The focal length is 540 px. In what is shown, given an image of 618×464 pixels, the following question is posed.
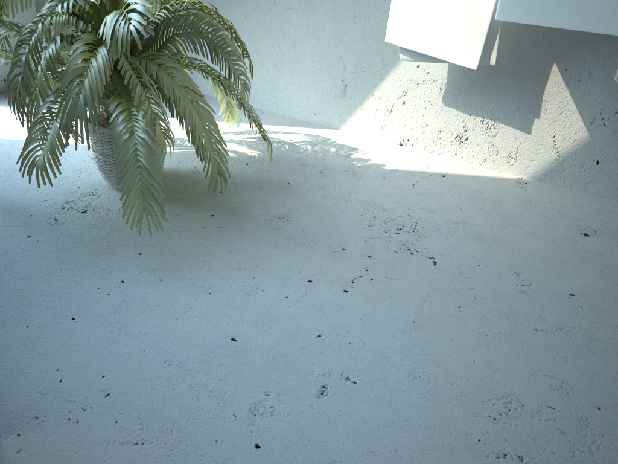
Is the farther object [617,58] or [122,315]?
[617,58]

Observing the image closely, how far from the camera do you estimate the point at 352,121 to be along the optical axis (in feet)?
8.85

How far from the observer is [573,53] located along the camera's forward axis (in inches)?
79.4

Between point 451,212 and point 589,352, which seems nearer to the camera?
point 589,352

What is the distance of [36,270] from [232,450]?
0.94 metres

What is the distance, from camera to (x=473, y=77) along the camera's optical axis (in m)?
2.26

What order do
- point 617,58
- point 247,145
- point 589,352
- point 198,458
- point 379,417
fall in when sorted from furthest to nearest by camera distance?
1. point 247,145
2. point 617,58
3. point 589,352
4. point 379,417
5. point 198,458

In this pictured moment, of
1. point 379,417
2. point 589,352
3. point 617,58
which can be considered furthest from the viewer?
point 617,58

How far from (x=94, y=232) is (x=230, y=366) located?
832 millimetres

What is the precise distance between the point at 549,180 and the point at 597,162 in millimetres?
199

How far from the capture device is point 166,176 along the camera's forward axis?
227cm

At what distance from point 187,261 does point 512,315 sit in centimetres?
102

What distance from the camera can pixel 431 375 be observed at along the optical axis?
1355mm

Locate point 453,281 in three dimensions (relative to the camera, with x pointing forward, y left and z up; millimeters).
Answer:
(1691, -457, -155)

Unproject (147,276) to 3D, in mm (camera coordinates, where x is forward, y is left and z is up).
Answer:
(1679, 506, -139)

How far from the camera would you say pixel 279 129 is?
2.75m

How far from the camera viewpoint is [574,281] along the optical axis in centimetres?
170

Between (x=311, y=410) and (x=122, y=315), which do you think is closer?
(x=311, y=410)

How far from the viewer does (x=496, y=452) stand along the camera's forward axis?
1171mm

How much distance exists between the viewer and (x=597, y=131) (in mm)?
2087

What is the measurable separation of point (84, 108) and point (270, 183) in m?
0.83

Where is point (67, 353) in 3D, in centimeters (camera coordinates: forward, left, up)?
(139, 63, -32)

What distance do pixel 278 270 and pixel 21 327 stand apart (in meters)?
0.75
